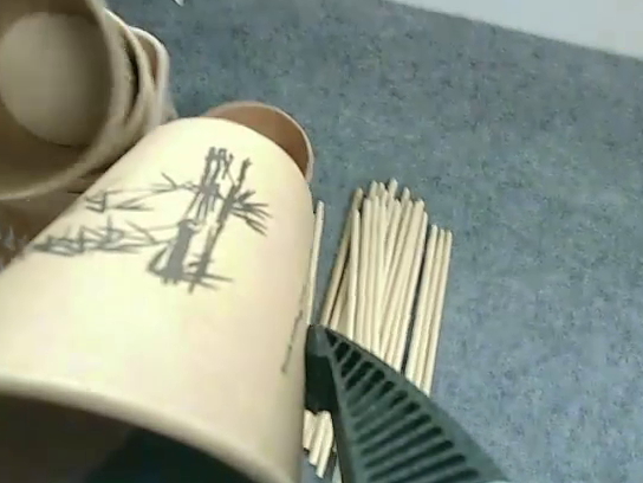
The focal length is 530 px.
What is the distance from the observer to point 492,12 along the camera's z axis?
0.460m

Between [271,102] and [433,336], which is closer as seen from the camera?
[433,336]

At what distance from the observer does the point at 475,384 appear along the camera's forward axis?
356 mm

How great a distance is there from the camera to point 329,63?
434 millimetres

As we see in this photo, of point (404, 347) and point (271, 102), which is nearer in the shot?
point (404, 347)

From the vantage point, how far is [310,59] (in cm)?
43.3

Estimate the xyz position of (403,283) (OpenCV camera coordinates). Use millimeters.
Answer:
(58, 30, 372)

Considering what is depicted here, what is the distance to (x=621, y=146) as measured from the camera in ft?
1.436

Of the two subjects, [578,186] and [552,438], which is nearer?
[552,438]

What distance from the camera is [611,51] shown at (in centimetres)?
47.3

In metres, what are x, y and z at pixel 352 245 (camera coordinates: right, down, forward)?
(0.022, 0.003, 0.376)

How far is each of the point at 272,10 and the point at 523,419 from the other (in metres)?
0.369

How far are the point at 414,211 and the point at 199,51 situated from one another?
0.210 metres

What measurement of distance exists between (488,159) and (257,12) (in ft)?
0.736

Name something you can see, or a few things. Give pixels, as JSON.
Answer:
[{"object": "standing cup", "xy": [267, 127]}]

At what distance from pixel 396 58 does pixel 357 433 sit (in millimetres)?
400

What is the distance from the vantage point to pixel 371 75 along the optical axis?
43.6cm

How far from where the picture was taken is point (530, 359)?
0.366 m
